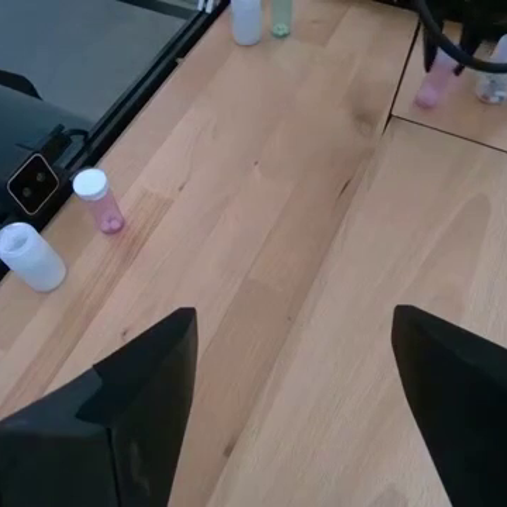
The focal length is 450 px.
The distance from the camera to the round whitish cap at (90, 182) comes out to 36 centimeters.
The real width of the bottle at (23, 248) is roughly 3 centimeters.
End to end, the bottle at (23, 248) spans about 6 centimeters.
